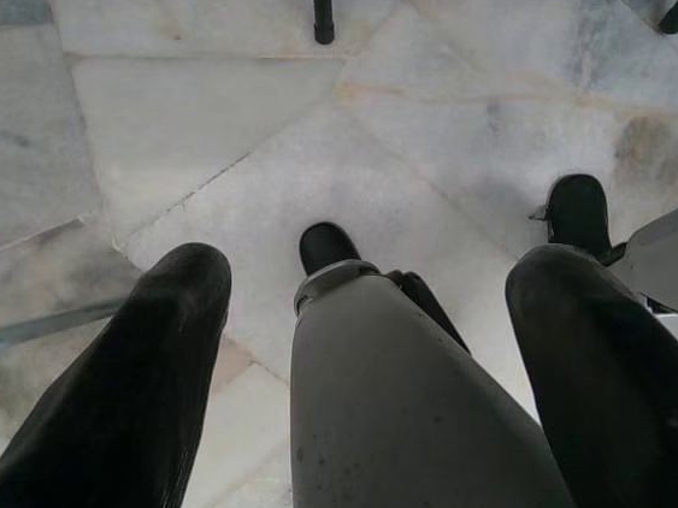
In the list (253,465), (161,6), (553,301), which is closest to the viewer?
(553,301)

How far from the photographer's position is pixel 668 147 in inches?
23.14

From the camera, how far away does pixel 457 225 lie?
1.963ft

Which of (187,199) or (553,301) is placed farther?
(187,199)

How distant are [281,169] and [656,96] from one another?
456 millimetres

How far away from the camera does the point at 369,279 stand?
0.883 feet

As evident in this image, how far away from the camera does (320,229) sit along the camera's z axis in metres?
0.586

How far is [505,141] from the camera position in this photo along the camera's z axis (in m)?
0.585

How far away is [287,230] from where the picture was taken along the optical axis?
23.42 inches

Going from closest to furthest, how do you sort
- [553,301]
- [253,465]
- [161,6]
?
[553,301]
[161,6]
[253,465]

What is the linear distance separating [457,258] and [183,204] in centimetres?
34.0

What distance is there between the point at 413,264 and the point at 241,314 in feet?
0.730

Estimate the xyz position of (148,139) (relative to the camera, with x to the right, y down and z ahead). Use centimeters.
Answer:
(-22.6, -13.7, 57.6)

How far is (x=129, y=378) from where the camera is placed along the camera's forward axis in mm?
61

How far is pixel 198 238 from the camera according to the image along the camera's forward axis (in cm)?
59.4

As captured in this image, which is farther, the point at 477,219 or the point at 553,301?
the point at 477,219

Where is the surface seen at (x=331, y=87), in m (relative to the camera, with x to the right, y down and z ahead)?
(-0.008, -0.196, 0.572)

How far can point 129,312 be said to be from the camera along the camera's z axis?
0.071m

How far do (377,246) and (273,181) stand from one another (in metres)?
0.148

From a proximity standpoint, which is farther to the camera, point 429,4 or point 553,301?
point 429,4

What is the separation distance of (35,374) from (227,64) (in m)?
0.457

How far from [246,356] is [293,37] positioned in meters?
0.389

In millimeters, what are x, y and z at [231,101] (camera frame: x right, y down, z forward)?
(-125, -179, 572)
